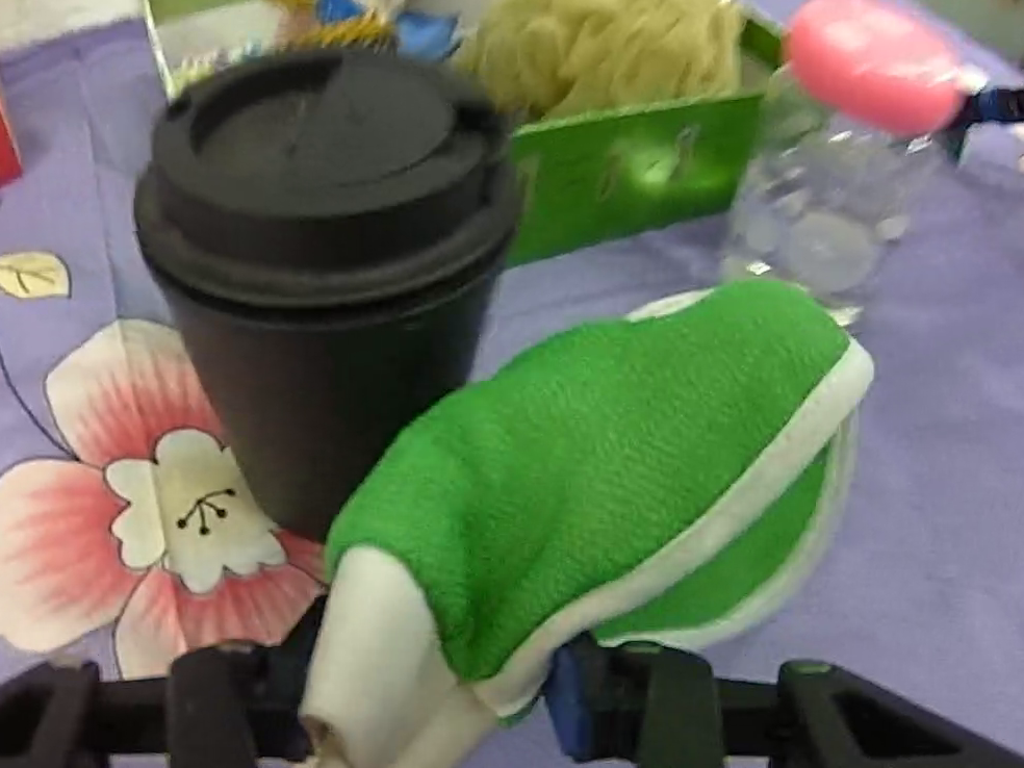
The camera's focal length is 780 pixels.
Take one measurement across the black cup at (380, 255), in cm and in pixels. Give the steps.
Real size ≈ 7.8 cm
Opposite edges: (187, 343), (520, 193)
Size in pixels = √((520 − 187)² + (343 − 193)²) = 365 px
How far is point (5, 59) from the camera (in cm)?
38.7
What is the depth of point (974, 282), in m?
0.316
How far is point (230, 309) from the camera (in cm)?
14.6
